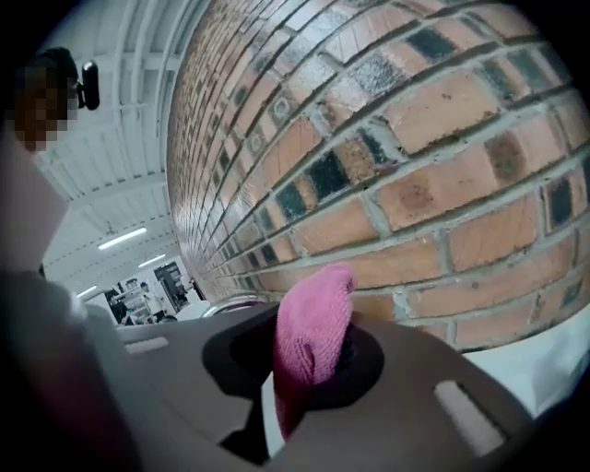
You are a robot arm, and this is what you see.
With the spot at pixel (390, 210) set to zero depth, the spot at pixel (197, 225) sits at 51 cm.
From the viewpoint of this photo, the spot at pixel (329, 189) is 15 cm away.
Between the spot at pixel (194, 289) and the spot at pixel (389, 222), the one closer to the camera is the spot at pixel (389, 222).
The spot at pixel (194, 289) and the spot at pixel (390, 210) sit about 410 cm from each other.
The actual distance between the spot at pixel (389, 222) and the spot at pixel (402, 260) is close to 4 cm.
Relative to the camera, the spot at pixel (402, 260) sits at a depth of 12 cm.
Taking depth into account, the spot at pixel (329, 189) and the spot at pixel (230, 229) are 30 cm apart.
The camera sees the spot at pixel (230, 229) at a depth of 35 cm.
